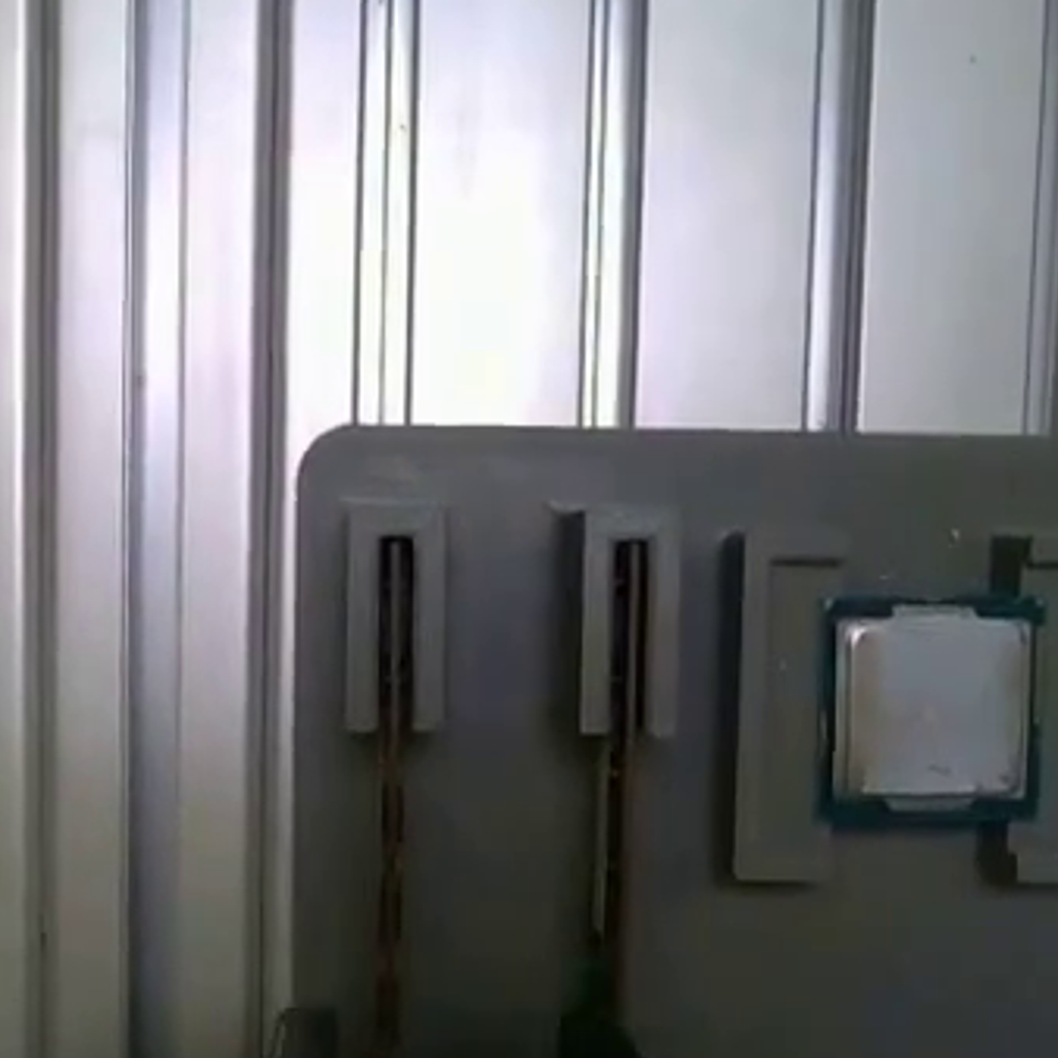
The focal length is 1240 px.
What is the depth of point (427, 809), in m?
0.212
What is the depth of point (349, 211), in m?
0.213
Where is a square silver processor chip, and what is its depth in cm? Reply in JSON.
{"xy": [934, 680], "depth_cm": 19.9}
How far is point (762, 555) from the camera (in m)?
0.200
